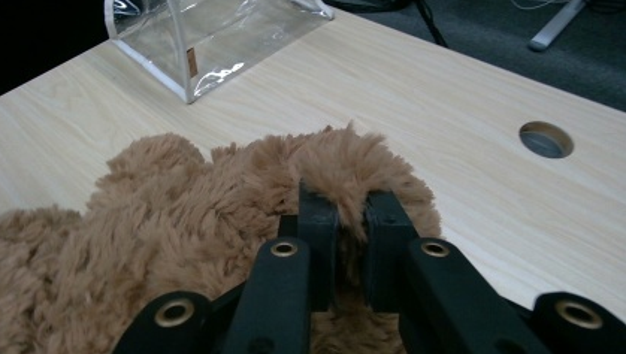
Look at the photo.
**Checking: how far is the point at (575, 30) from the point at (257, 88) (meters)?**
About 1.777 meters.

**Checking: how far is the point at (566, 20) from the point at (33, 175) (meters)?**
About 1.990 meters.

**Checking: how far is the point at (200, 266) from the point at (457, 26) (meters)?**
About 1.785 meters.

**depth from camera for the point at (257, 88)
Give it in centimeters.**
About 38.8 centimeters.

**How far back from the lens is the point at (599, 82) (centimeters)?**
About 128.2 centimeters.

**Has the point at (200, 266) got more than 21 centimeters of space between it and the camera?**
No.

